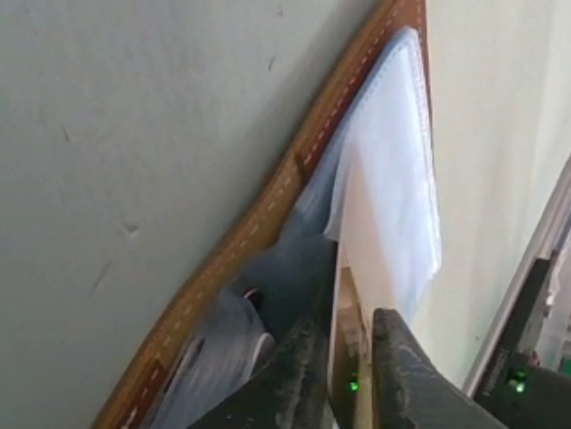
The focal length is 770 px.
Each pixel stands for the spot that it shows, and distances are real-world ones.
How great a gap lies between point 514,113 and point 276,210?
0.693ft

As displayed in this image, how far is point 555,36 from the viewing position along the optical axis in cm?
35.7

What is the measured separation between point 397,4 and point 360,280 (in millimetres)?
59

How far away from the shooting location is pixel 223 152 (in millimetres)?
129

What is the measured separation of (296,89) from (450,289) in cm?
16.9

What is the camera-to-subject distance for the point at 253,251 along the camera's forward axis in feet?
0.447

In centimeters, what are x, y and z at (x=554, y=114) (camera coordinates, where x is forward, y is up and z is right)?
(40.5, 5.4, 14.6)

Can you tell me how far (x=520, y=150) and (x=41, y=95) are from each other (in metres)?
0.293

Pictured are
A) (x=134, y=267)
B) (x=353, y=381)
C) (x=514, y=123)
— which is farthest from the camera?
(x=514, y=123)

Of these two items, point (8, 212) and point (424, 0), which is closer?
point (8, 212)

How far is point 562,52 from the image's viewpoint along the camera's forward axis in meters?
0.387

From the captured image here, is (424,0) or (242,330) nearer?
(242,330)

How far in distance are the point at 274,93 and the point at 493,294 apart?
270 mm

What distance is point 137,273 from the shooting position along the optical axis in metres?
0.116

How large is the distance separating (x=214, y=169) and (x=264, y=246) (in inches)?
0.73

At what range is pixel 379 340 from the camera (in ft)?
0.395

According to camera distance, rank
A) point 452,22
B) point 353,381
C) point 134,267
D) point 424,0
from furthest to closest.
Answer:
point 452,22 → point 424,0 → point 353,381 → point 134,267

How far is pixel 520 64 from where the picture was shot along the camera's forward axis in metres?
0.307

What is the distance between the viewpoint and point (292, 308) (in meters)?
0.140

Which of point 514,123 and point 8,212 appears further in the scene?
point 514,123

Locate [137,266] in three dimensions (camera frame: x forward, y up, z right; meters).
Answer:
(0.115, -0.008, -0.022)

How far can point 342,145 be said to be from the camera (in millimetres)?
146

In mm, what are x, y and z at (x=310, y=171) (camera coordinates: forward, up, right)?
(143, 8, 5)
